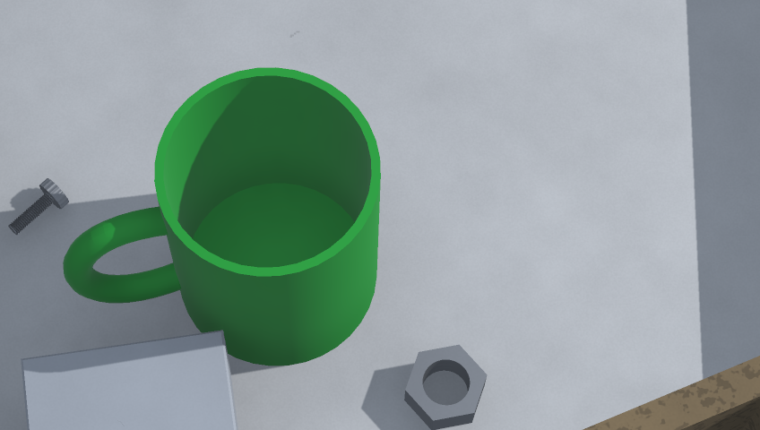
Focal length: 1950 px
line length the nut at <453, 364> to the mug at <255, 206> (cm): 9.5
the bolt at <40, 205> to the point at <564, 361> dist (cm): 20.0
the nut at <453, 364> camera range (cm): 69.8
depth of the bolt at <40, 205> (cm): 72.0
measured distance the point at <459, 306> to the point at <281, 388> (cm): 7.2
